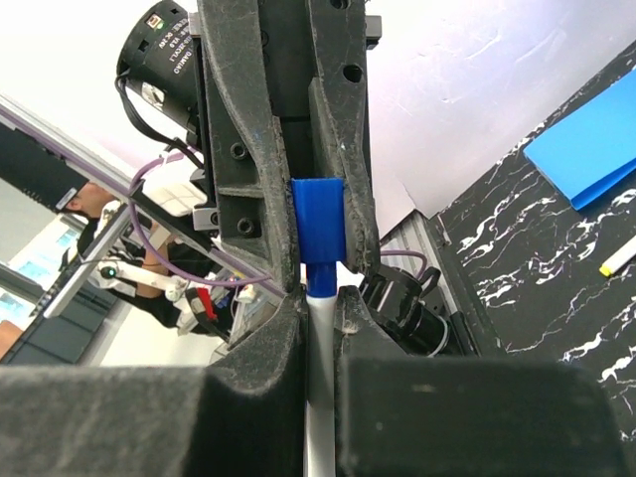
Query: What's the distance from my viewpoint to point (263, 229) (m)? Return JSON.
Result: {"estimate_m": 0.172}
Query: Which object, point (543, 315) or point (284, 353), has more distance to the camera? Return JSON.
Result: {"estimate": "point (543, 315)"}
Query: What is the depth value of point (278, 153) (m)? Return JSON.
Result: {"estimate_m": 0.128}
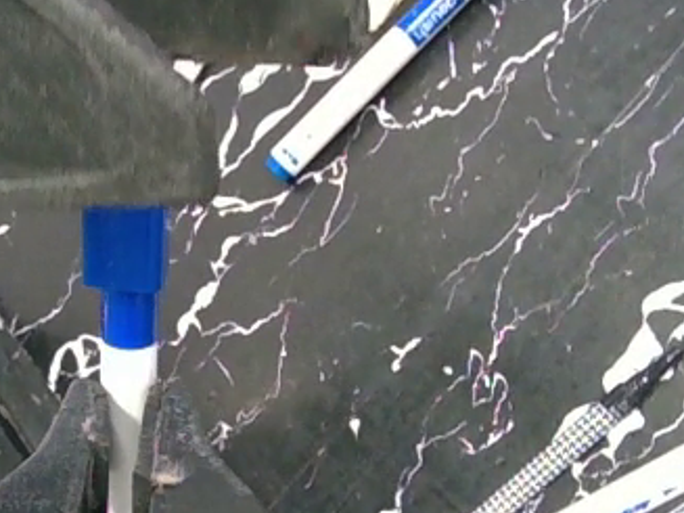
Query: What's the distance from my viewpoint to point (626, 34) (m)? Return JSON.
Result: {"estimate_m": 0.373}
Query: Which object, point (607, 78) or point (28, 325), has more distance to the camera? Return JSON.
Result: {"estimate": "point (28, 325)"}
Query: What is the depth value of point (170, 382) (m)? Return JSON.
Result: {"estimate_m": 0.410}
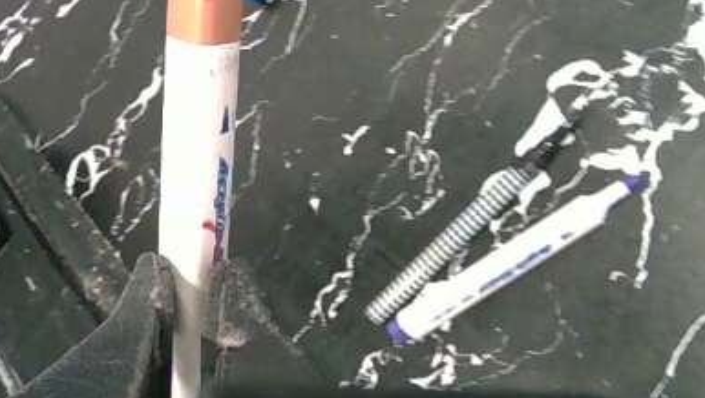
Query: What's the distance from my viewpoint to point (340, 145) (m)? Return JSON.
Result: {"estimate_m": 0.370}
Query: Which object, point (24, 331) or point (455, 75), has more distance to the camera? Return JSON.
Result: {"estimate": "point (24, 331)"}
Query: What is the depth value of point (605, 221) (m)? Return JSON.
Result: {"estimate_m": 0.311}
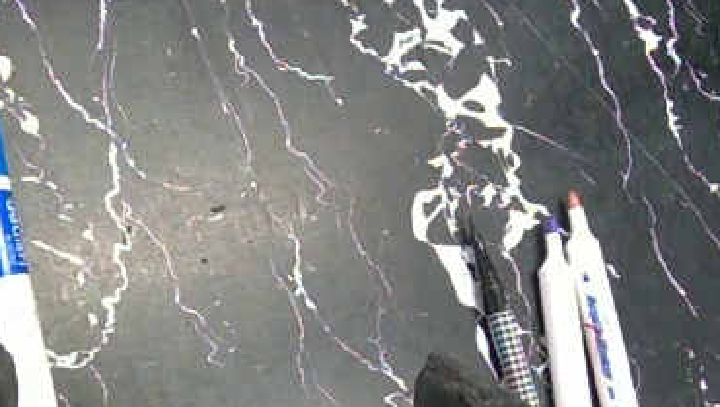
Query: What's the distance from my viewpoint to point (123, 100) (m)? Return JSON.
Result: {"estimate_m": 0.289}
Query: Which object, point (111, 283) or point (506, 349), has more distance to the camera? Return JSON.
Result: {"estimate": "point (506, 349)"}
Query: What is the depth value of point (417, 261) (m)? Return JSON.
Result: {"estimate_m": 0.319}
